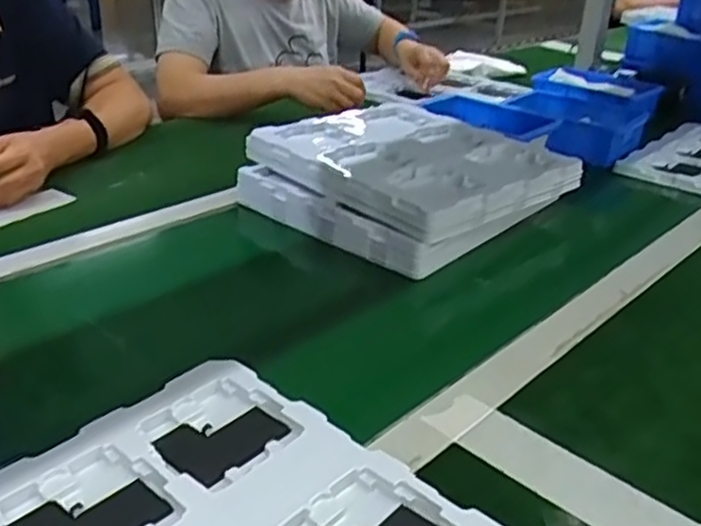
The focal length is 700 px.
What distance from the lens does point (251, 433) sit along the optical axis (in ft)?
1.631

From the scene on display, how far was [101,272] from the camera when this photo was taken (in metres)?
1.117

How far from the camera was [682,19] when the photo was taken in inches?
53.34

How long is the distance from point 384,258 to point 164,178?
0.380 meters

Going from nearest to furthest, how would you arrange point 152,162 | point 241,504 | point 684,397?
point 241,504, point 684,397, point 152,162

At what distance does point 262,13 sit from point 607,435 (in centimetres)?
102.4

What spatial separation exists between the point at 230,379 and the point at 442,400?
0.536 feet

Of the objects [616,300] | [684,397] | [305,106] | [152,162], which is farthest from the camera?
[305,106]

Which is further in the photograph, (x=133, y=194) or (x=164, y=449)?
(x=133, y=194)

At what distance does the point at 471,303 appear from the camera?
33.26 inches

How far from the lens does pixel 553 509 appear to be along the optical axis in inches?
17.73

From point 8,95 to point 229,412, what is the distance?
0.735 m

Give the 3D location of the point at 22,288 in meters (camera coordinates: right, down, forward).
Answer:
(-0.511, 0.040, 1.095)

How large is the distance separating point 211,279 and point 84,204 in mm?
295

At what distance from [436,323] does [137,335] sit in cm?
54.7

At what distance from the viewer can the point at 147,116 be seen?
1.085 m

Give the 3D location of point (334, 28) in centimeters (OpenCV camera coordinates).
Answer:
(-3.1, -47.0, 141.2)

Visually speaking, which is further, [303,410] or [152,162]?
[152,162]

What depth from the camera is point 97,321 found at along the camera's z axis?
3.711 feet

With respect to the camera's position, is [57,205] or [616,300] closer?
[616,300]

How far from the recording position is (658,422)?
0.528 m

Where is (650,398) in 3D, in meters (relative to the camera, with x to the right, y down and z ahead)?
(0.230, 0.104, 0.540)

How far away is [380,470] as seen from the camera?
1.502 feet
